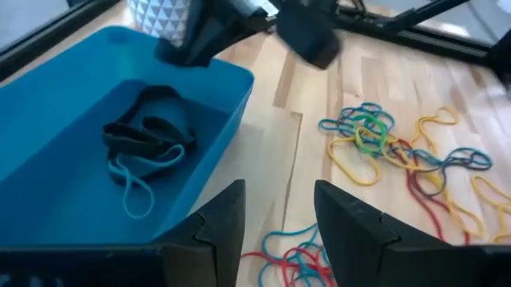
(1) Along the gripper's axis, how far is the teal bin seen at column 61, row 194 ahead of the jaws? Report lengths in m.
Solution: Approximately 0.108 metres.
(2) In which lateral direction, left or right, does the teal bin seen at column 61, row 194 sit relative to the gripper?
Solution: Left, as far as I can tell.
